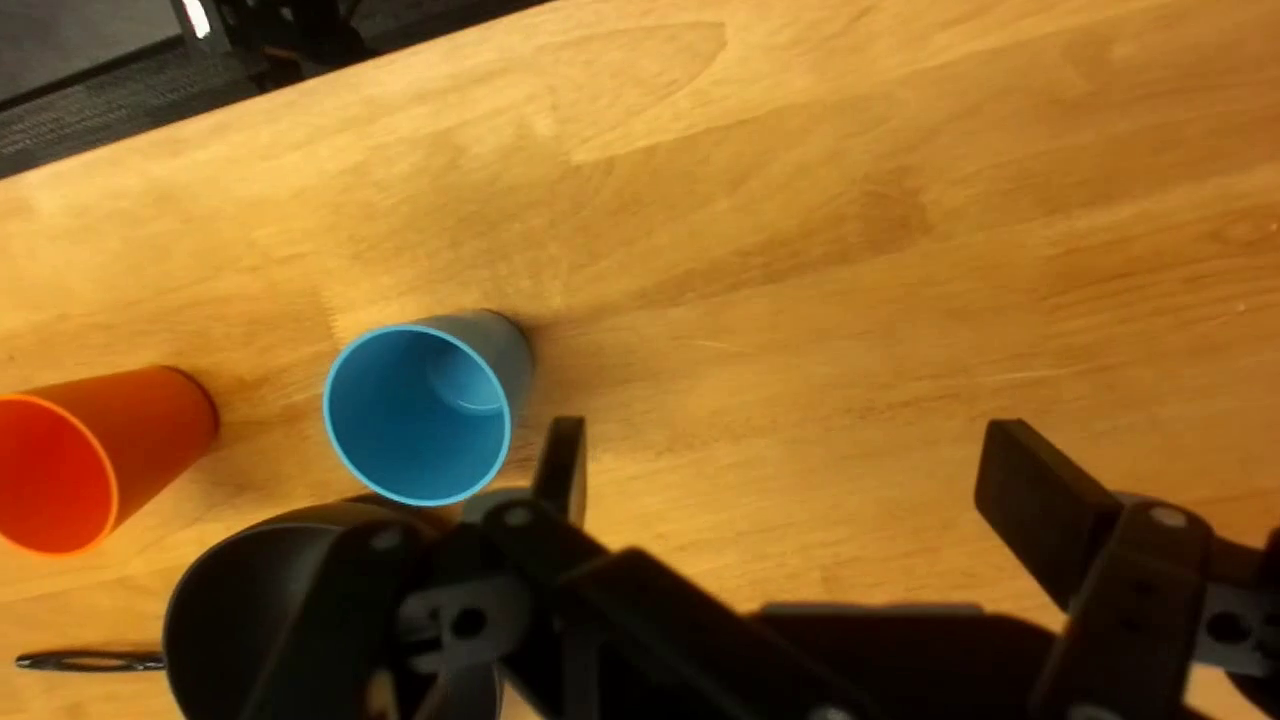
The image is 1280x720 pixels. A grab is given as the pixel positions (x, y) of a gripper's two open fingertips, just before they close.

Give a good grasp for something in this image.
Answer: [[368, 318], [512, 474]]

